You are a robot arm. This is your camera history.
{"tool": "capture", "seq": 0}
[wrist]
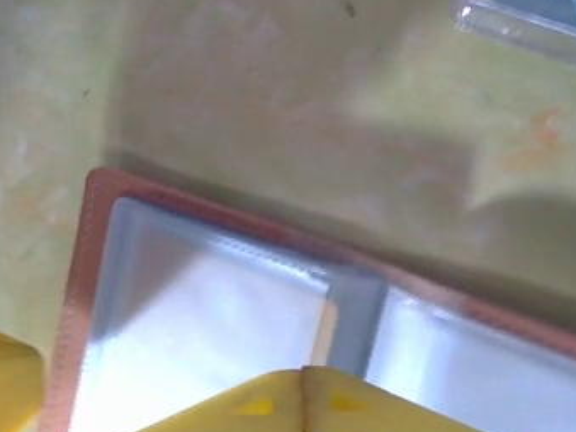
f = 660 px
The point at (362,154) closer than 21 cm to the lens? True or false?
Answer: true
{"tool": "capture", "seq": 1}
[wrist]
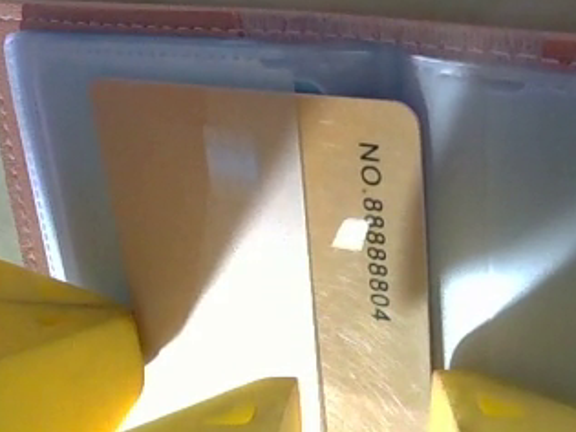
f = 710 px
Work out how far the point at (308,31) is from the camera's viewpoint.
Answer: approx. 9.3 cm
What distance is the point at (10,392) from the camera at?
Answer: approx. 10.0 cm
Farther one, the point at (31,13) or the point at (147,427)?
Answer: the point at (31,13)
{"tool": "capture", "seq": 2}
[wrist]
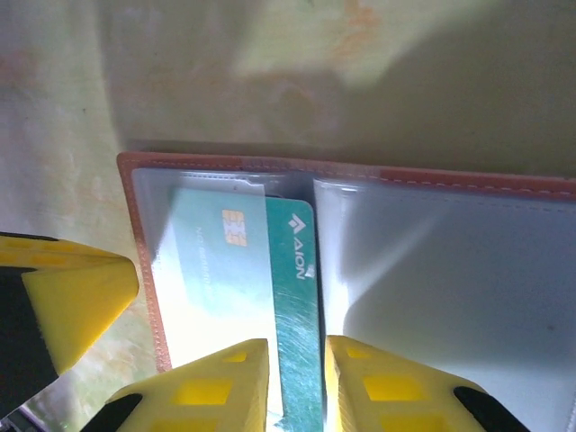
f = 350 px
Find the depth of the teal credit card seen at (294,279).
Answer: approx. 10.3 cm
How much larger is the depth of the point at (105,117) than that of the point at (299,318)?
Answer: approx. 3.0 cm
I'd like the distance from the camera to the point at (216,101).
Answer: approx. 10.6 cm
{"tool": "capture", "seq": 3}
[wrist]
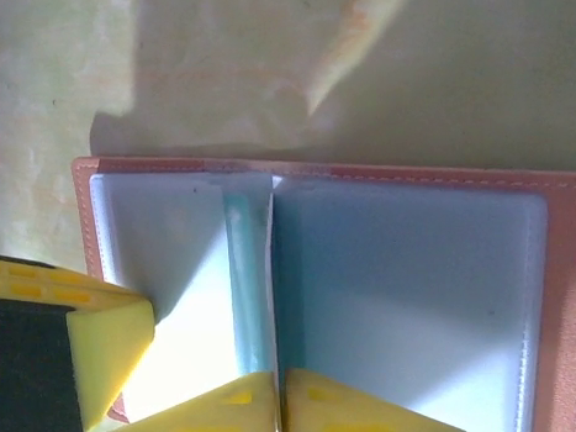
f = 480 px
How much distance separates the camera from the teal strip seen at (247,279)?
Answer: approx. 13.7 cm
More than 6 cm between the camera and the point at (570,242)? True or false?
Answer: true
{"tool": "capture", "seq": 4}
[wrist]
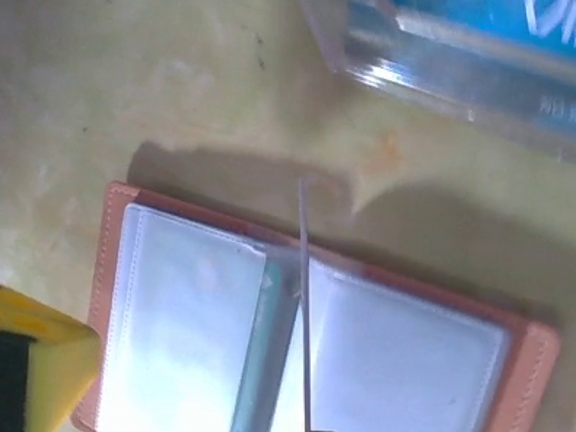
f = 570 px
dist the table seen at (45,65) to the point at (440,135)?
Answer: approx. 15.5 cm
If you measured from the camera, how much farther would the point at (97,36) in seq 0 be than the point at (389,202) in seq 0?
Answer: approx. 2.9 cm
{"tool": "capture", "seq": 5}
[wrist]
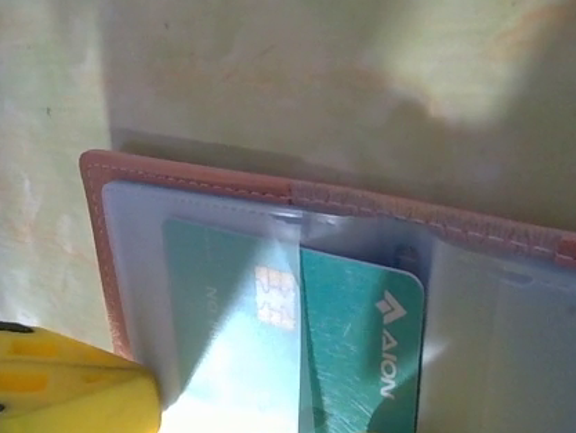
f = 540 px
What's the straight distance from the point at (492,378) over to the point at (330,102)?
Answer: approx. 4.8 cm
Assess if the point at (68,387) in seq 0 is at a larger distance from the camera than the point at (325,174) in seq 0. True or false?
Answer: true
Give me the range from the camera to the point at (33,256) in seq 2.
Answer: approx. 11.8 cm
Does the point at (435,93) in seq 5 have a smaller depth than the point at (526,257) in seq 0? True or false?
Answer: true
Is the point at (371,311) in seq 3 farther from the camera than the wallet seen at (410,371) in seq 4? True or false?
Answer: false
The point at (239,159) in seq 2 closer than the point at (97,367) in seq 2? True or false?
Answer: true
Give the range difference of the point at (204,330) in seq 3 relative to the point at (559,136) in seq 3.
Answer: approx. 5.5 cm
